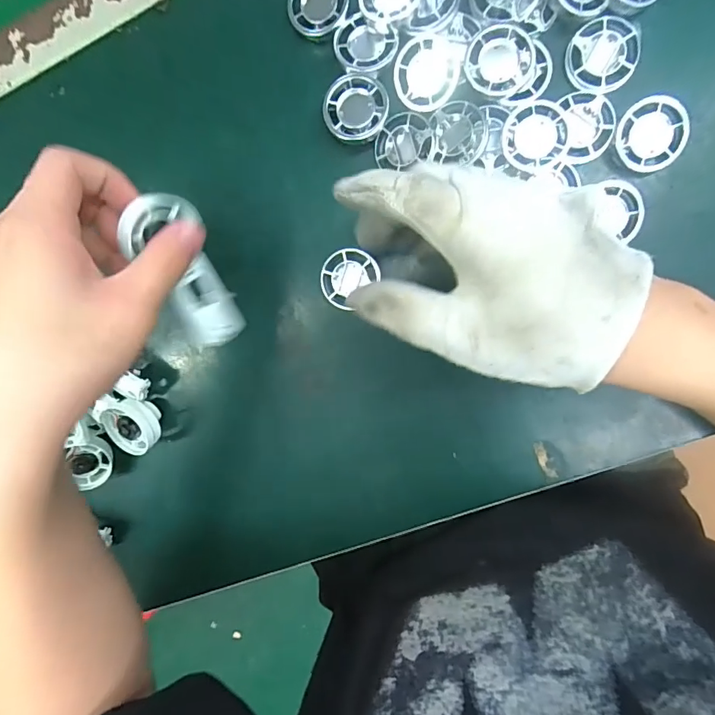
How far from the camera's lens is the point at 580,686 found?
275 millimetres

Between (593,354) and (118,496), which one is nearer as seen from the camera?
(593,354)

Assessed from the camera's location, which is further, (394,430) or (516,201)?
(394,430)

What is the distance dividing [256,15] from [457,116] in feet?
0.481

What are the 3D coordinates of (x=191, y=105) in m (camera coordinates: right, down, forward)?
(-0.113, -0.172, 0.317)

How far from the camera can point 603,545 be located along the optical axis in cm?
34.4

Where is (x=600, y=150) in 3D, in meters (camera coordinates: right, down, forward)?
(0.144, -0.123, 0.276)

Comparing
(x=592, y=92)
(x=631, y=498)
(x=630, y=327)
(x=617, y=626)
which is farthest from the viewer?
(x=631, y=498)

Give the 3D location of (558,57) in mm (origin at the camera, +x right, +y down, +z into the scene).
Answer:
(119, -177, 275)

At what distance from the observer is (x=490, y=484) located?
1.048 feet

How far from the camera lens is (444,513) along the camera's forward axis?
12.80 inches

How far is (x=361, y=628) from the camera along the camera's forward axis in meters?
0.379

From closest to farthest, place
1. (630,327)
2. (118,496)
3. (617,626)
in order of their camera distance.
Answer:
(630,327)
(617,626)
(118,496)

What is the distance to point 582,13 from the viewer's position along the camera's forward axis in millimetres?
266

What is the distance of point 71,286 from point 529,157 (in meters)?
0.254

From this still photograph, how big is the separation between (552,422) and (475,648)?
0.160 meters

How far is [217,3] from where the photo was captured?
30.4 centimetres

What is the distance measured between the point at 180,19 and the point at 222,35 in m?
0.033

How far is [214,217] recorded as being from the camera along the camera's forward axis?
1.073ft

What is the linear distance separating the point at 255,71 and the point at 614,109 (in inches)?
8.81

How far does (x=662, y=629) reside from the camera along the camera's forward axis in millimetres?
289

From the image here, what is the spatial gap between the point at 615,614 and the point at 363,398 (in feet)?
0.724

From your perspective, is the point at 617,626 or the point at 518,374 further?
the point at 617,626
